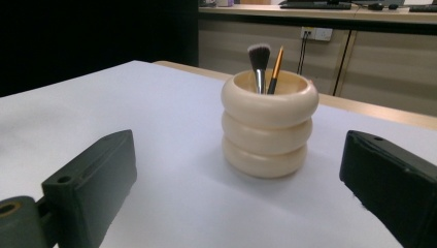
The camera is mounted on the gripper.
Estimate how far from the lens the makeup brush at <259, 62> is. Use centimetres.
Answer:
25.9 cm
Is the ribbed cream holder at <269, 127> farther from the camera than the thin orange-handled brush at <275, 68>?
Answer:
No
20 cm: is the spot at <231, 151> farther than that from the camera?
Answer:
Yes
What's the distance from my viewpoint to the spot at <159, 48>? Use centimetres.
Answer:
136.3 cm
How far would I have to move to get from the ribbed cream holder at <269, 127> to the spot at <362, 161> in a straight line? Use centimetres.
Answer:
13.4 cm
